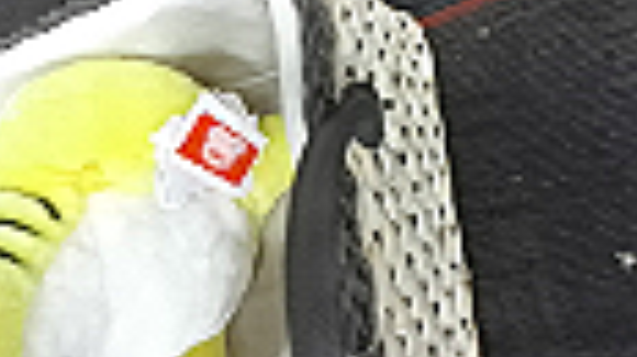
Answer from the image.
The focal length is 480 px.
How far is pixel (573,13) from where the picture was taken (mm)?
290 mm

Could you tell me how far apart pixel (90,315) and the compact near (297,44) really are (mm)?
I don't see any compact in this image.

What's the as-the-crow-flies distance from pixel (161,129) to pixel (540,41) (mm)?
229 mm

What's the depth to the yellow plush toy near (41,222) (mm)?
222 mm

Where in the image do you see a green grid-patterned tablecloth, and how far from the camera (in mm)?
The camera can't see the green grid-patterned tablecloth from here.

